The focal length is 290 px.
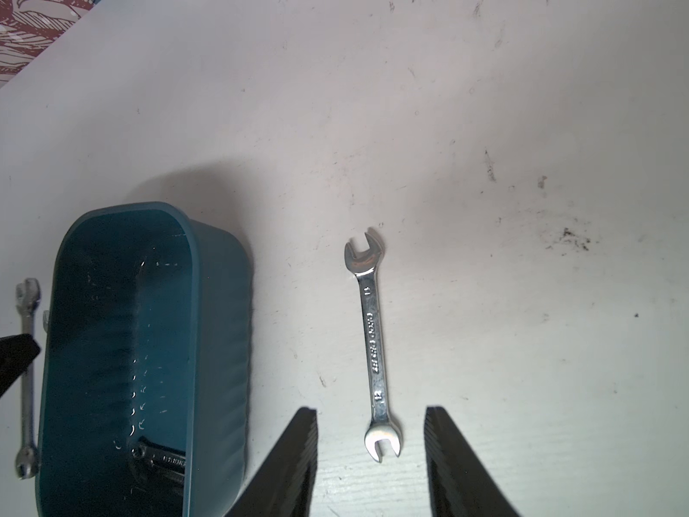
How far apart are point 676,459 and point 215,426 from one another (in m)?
0.27

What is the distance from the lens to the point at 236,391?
226mm

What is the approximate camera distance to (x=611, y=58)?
0.17 metres

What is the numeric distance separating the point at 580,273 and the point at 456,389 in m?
0.10

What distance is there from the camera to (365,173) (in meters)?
0.23

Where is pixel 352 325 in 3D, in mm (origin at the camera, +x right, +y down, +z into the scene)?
(7, 48, 221)

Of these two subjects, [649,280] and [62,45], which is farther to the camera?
[62,45]

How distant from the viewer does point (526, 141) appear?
0.601 ft

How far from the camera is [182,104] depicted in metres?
0.32

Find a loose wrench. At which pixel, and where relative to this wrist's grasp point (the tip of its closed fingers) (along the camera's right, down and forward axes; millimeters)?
(373, 339), offset (14, 5, 117)

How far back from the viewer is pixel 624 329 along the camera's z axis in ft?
0.51

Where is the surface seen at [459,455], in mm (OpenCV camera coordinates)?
(28, 45, 69)

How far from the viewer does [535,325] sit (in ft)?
0.57

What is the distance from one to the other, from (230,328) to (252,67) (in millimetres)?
226

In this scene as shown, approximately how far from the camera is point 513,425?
174 millimetres

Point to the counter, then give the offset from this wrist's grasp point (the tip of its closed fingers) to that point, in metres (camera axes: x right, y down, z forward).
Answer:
(535, 134), offset (0.118, -0.126, 0.086)

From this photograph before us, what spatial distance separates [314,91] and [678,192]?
258 millimetres

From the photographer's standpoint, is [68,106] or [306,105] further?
[68,106]
